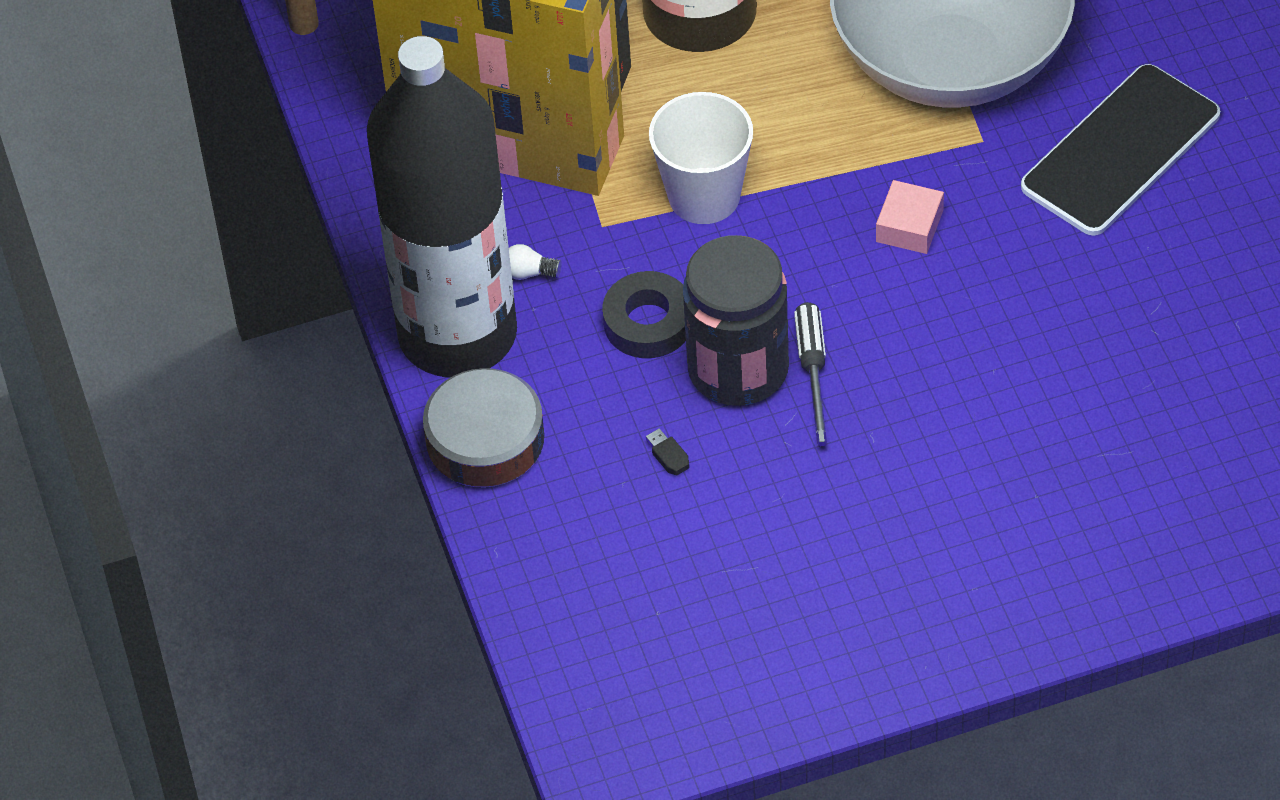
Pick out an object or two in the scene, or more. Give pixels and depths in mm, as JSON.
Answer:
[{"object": "screwdriver", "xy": [812, 358], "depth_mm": 3058}, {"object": "phone", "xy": [1120, 149], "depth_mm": 3169}]

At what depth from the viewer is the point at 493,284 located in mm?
3019

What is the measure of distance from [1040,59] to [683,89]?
0.277 m

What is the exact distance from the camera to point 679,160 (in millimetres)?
3167

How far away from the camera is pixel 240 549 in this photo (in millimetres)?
4110

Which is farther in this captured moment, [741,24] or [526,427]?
[741,24]

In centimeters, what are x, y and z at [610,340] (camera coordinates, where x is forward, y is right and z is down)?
(309.4, -2.1, -4.3)

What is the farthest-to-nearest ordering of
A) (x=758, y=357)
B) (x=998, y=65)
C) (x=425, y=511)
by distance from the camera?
(x=425, y=511) → (x=998, y=65) → (x=758, y=357)

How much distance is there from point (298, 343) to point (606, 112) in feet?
3.836

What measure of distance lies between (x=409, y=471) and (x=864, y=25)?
1.065 m

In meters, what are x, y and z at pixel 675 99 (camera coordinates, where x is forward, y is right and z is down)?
(3.129, 0.026, -0.221)

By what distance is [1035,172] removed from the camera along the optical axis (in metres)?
3.160

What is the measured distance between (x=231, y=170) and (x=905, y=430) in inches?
46.68

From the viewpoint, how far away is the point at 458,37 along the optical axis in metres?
3.075

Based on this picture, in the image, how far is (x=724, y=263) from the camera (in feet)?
9.802

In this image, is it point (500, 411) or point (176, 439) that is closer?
point (500, 411)

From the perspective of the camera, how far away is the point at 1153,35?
3243 millimetres

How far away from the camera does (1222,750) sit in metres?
3.931
